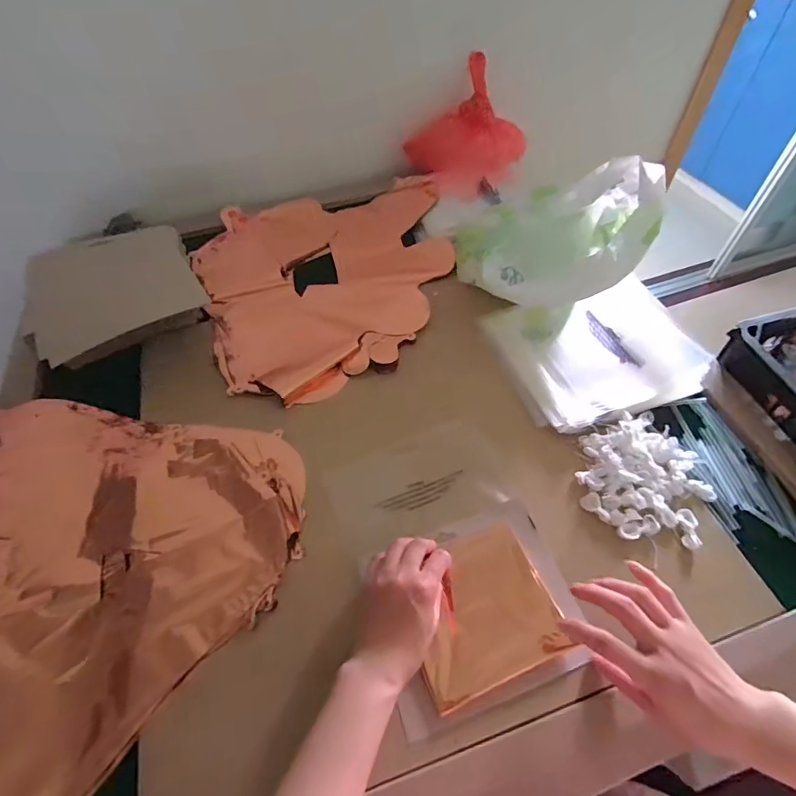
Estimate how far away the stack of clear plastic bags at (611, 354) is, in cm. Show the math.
Endpoints: (529, 412), (710, 355)
Real size ≈ 25.7 cm
Size in the image = √((710 - 529)² + (412 - 355)²) = 190 px
Focal length ≈ 450 px
Distance from the camera = focal length × real size / size in the image = 450 × 25.7 / 190 = 60.9 cm
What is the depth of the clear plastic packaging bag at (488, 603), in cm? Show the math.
Endpoints: (399, 443), (506, 702)
Real size ≈ 29.2 cm
Size in the image = √((506 - 399)² + (702 - 443)²) = 280 px
Distance from the camera = focal length × real size / size in the image = 450 × 29.2 / 280 = 46.9 cm
